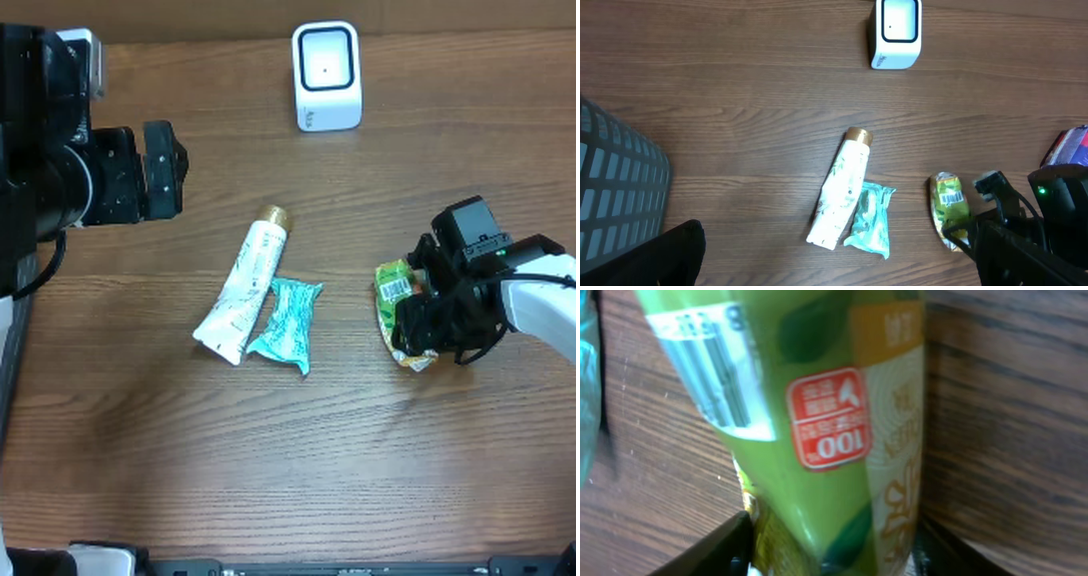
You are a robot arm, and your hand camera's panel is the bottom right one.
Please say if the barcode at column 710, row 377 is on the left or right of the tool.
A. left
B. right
A.
